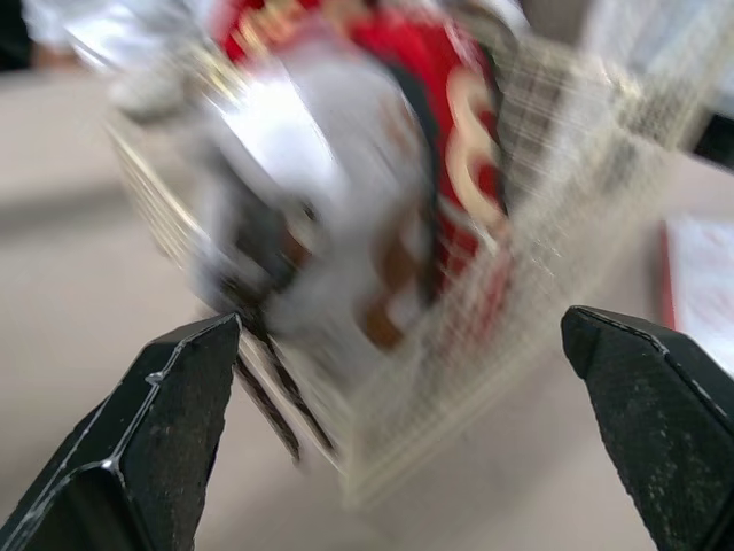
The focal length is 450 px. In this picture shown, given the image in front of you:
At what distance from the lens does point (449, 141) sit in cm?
16.7

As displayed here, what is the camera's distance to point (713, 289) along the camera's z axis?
0.309 metres

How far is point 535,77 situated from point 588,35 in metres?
0.025

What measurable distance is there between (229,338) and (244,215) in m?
0.035

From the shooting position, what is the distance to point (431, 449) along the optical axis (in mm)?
244

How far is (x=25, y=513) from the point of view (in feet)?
0.172

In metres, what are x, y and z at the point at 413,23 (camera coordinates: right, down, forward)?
(0.019, -0.102, 0.177)

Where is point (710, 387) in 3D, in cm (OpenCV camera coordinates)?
(5.0, 1.5, 6.3)

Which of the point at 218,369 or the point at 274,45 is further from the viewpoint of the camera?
the point at 274,45

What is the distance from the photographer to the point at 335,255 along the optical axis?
119mm

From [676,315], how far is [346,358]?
25.9cm

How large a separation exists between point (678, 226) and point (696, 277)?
0.214 ft

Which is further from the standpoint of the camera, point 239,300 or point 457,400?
point 457,400

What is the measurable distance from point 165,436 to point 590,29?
0.198 metres

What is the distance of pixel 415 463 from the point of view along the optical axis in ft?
0.784

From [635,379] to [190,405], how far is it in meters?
0.076

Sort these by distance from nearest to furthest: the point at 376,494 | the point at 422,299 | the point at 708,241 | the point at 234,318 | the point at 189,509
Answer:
the point at 189,509
the point at 234,318
the point at 422,299
the point at 376,494
the point at 708,241

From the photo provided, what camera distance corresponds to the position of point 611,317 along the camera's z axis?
8.8 cm

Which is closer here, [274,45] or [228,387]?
[228,387]

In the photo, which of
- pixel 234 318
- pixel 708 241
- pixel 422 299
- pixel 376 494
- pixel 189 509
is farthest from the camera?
pixel 708 241

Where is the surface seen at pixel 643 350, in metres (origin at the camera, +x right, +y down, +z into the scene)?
(0.047, 0.012, 0.074)

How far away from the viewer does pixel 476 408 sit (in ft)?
0.851

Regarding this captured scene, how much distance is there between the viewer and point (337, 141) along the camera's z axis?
11.2cm
